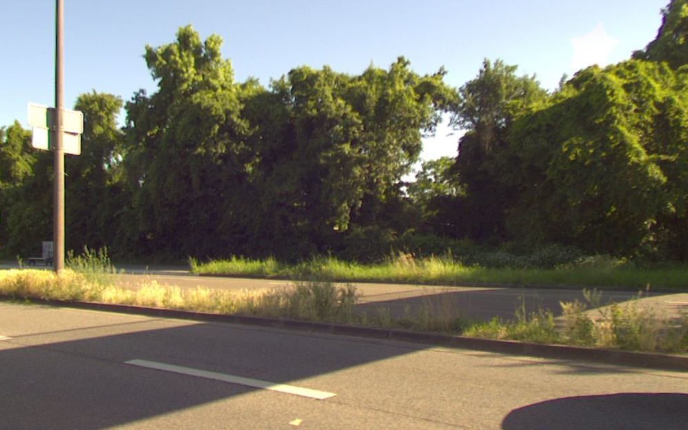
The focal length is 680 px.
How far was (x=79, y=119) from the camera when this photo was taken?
16.6 meters

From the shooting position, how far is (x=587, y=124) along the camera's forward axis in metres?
29.0

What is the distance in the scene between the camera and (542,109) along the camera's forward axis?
2960 centimetres

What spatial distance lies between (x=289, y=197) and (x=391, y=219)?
8999mm

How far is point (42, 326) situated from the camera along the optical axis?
10.6 meters

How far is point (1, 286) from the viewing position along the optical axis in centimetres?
1628

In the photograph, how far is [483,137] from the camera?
35396mm

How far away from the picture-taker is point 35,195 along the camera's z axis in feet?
159

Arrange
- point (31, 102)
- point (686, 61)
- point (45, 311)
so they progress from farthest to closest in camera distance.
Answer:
point (686, 61) → point (31, 102) → point (45, 311)

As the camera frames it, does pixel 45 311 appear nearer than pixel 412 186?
Yes

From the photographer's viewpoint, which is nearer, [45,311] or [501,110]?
[45,311]

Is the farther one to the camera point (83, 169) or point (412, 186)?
point (83, 169)

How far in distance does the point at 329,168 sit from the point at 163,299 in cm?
2541

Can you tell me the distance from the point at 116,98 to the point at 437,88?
24.7 metres

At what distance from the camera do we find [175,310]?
12.5 m

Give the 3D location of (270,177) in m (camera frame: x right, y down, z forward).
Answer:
(-3.93, -1.93, 36.00)

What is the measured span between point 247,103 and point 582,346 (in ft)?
104

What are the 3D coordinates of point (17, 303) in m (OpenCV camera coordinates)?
(-7.30, 1.92, 14.49)

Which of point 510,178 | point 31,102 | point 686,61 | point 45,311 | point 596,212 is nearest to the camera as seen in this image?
point 45,311

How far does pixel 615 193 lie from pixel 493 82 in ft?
38.5

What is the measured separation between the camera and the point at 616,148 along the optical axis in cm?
2759

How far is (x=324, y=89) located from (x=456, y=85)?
7.20m

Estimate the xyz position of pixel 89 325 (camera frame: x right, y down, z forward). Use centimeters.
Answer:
(-416, 174, 1071)
